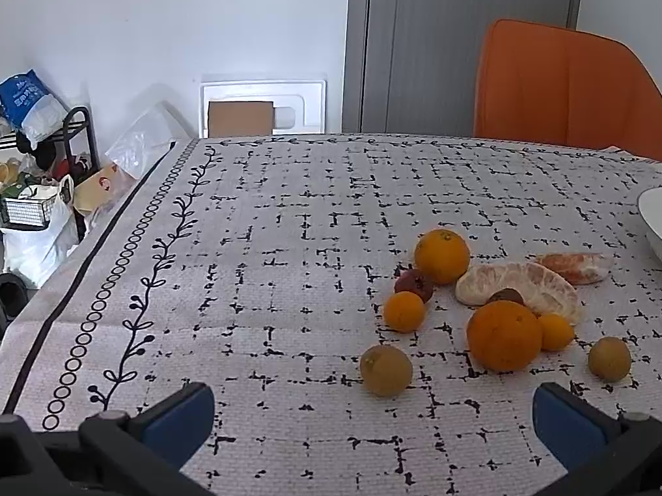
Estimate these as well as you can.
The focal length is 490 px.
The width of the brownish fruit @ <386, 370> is 2.6 cm.
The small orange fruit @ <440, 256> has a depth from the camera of 31.8 cm.
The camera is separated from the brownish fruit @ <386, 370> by 24.1 cm.
